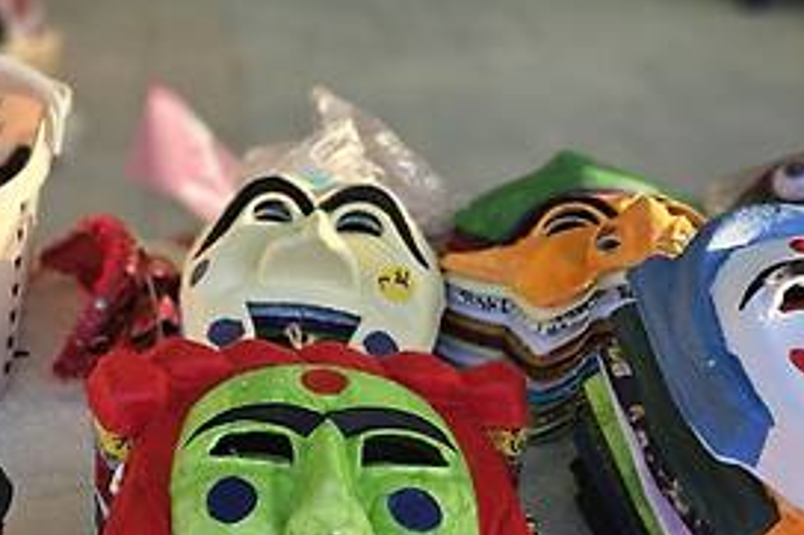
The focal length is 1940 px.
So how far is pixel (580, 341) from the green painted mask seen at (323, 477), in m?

Roughly 0.275 m.

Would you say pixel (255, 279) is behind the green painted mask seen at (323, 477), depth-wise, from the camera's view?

yes

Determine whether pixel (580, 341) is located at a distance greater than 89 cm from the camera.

yes

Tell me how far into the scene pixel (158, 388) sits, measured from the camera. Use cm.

Looks like 97.6 cm.

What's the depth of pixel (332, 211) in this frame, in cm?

Roughly 109.1 cm from the viewpoint.

